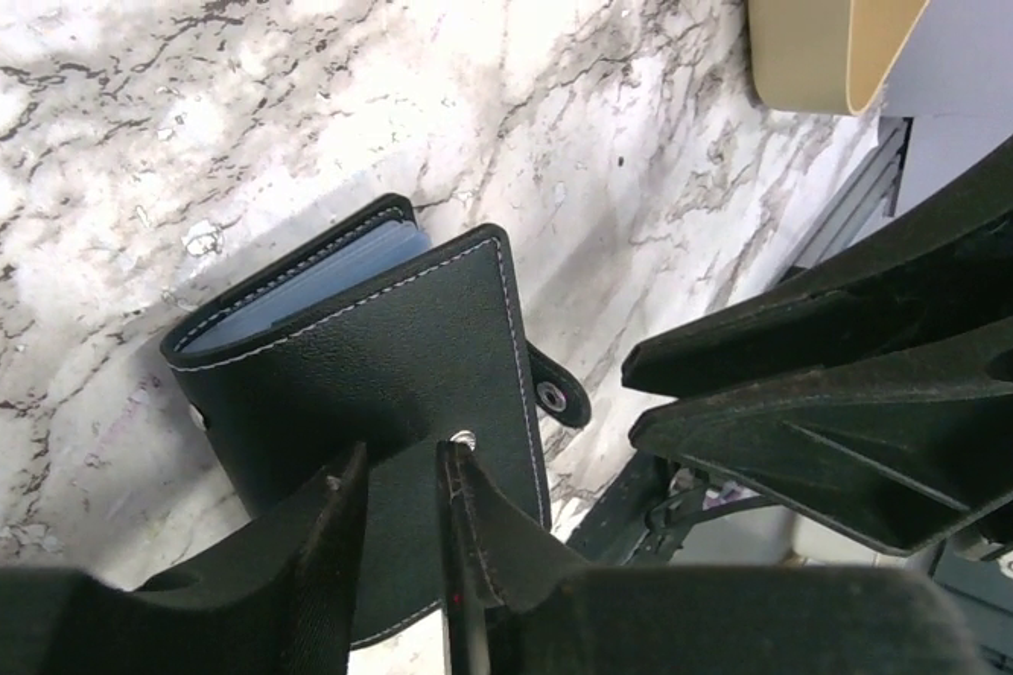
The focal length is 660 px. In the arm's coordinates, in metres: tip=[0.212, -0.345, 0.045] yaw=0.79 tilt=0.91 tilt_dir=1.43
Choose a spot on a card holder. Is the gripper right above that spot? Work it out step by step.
Card holder: at (362, 348)
Where the gripper would land: (383, 446)
Offset right in the picture ≈ -0.004 m
Offset up in the picture ≈ 0.024 m
Picture right, in the arm's axes = (cos(yaw), sin(yaw)) = (cos(0.79), sin(0.79)) = (0.704, 0.710)
Picture up, in the arm's axes = (-sin(yaw), cos(yaw)) = (-0.710, 0.704)
Move = offset right * picture right + offset up * picture up = -0.004 * (0.704, 0.710) + 0.024 * (-0.710, 0.704) = (-0.020, 0.014) m
Target = tip + move = (0.212, -0.345) + (-0.020, 0.014) = (0.192, -0.331) m
Length of the move = sqrt((-0.020)^2 + 0.014^2) = 0.024 m
Lined up (within 0.02 m)? 0.024 >= 0.02, so no
